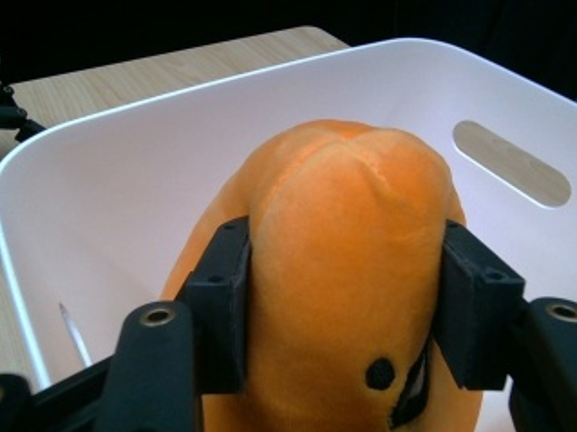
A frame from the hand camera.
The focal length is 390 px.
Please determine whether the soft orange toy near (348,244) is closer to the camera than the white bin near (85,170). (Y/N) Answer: Y.
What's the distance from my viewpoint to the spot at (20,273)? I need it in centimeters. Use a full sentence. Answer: The camera is separated from the spot at (20,273) by 11.6 centimetres.
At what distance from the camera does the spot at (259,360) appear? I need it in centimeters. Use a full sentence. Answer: The range from the camera to the spot at (259,360) is 8.0 centimetres.
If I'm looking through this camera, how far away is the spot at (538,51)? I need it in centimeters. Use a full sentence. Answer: The spot at (538,51) has a depth from the camera of 163.2 centimetres.
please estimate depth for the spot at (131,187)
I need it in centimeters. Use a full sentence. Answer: Seen from the camera, the spot at (131,187) lies at a depth of 19.2 centimetres.
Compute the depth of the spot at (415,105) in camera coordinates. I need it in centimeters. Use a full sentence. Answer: The spot at (415,105) has a depth from the camera of 26.5 centimetres.
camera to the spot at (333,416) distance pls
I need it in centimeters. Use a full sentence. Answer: The distance between the camera and the spot at (333,416) comes out to 7.9 centimetres.
